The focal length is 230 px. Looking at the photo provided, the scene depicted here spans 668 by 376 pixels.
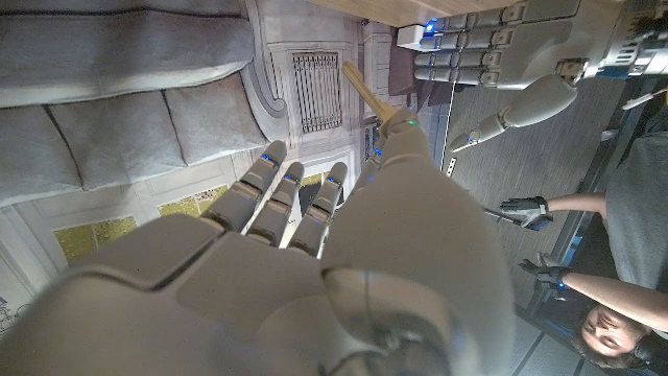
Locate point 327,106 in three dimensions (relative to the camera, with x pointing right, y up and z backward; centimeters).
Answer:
(-2.5, 23.8, -66.6)

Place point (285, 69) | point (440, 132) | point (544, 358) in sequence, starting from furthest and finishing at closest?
point (544, 358) > point (440, 132) > point (285, 69)

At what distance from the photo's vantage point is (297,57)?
0.589 metres

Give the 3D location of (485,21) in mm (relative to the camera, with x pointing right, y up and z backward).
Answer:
(181, 195, -280)

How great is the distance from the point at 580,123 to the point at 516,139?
0.302 meters

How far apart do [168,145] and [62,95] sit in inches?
6.58

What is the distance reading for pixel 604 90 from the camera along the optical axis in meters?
1.197

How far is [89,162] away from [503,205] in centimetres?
177.4

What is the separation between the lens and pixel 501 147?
1.616m

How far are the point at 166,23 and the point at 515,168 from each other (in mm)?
1905

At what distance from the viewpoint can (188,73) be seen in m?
0.457

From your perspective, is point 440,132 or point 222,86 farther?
point 440,132

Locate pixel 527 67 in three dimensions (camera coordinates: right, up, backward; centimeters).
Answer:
(21.7, 13.4, -26.2)

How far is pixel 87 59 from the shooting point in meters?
0.406

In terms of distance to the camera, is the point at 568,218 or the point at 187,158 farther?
the point at 568,218

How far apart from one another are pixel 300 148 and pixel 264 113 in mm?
128

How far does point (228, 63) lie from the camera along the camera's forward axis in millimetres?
497

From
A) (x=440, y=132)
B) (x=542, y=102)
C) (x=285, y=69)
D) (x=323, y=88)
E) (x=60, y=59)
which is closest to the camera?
(x=542, y=102)

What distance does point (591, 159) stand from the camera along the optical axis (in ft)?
4.201

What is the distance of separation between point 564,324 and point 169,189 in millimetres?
2101

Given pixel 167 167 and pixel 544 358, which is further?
pixel 544 358

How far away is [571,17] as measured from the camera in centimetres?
23.4

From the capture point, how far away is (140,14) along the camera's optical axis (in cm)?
41.0
